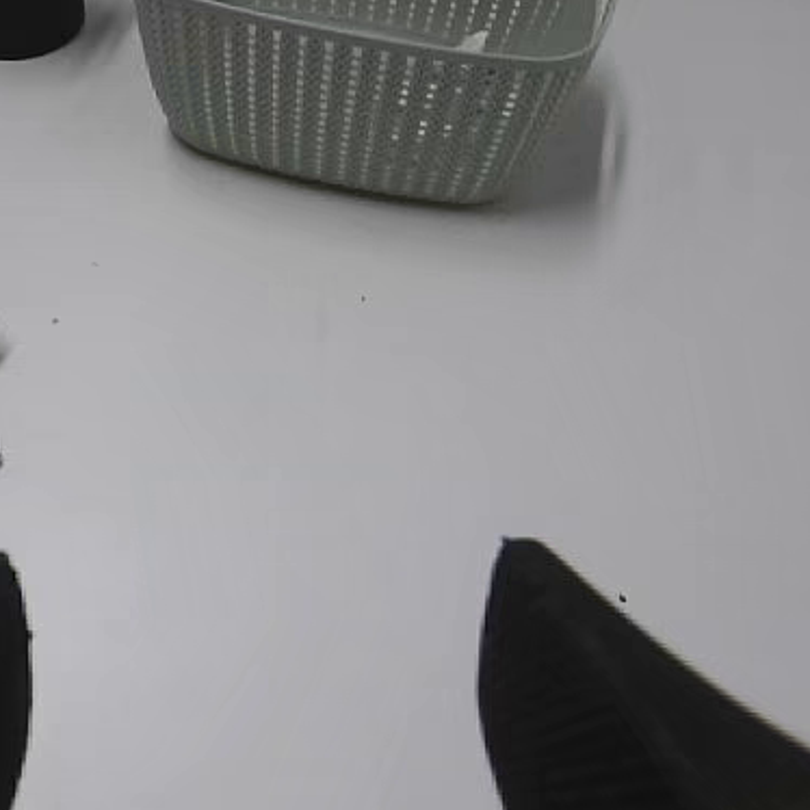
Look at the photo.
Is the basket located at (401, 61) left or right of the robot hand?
Right, no doubt.
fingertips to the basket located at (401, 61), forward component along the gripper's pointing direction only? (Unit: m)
0.337 meters.
